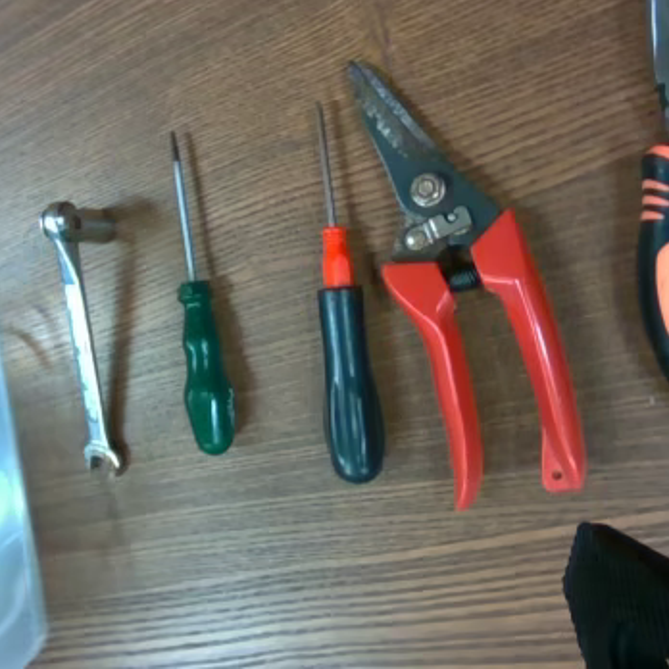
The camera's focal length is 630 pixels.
how far ahead along the gripper direction is the green screwdriver at (x=206, y=389)
14.9 cm ahead.
The orange pliers at (x=458, y=252) or the wrench at (x=70, y=225) — which is the hand nearer to?
The orange pliers is closer.
The green screwdriver at (x=206, y=389) — left of the gripper or not? True or false?
true
